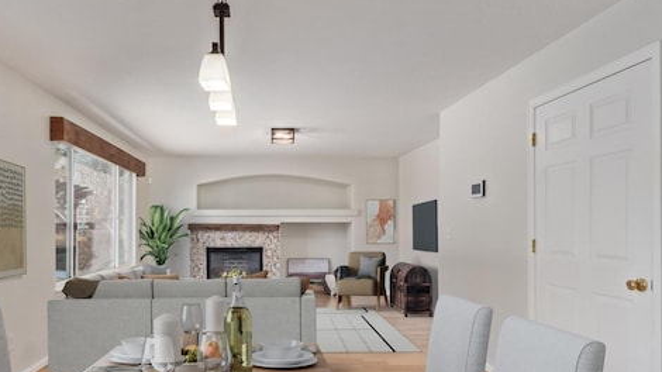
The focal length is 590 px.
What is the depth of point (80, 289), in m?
4.582
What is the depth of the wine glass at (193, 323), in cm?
172.6
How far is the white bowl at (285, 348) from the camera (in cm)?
209.0
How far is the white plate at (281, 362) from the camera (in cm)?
195.6
